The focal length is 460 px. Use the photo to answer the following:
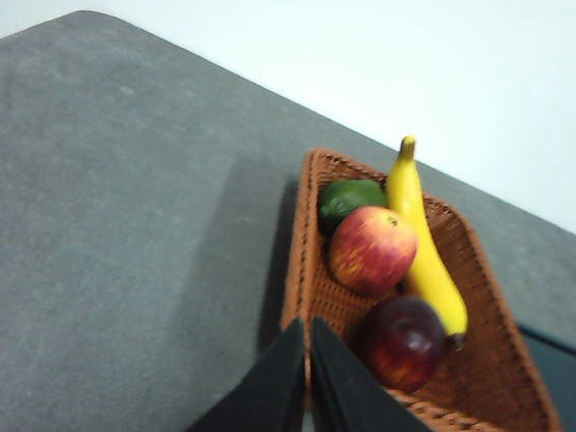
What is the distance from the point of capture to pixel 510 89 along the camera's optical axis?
0.697 meters

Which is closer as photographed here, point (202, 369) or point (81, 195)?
point (202, 369)

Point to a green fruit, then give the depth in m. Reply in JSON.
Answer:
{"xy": [348, 201], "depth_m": 0.419}

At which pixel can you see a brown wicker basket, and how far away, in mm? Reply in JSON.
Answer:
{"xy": [295, 252], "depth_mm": 318}

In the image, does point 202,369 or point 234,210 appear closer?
point 202,369

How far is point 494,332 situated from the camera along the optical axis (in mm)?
364

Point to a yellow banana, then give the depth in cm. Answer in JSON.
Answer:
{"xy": [423, 252], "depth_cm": 41.5}

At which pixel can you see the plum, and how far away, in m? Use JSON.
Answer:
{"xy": [403, 341], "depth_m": 0.294}

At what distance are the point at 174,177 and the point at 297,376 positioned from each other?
361 millimetres

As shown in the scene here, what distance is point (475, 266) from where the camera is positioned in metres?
0.431

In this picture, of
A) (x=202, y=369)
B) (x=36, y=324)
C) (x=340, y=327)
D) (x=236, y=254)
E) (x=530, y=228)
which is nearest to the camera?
(x=36, y=324)

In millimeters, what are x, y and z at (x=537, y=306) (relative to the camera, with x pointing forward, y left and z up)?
(547, -299, -109)

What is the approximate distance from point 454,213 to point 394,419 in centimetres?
44.8

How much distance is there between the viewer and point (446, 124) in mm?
737

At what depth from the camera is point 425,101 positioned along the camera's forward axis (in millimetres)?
717

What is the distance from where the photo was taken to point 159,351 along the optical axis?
0.286 metres

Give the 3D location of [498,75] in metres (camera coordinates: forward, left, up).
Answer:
(0.686, -0.314, 0.210)

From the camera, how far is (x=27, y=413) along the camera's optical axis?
0.754 ft

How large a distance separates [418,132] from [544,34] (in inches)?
8.58

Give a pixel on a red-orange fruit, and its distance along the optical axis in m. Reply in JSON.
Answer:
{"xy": [371, 249], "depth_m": 0.359}

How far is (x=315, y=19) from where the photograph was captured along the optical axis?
25.99 inches

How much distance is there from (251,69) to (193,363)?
524 millimetres
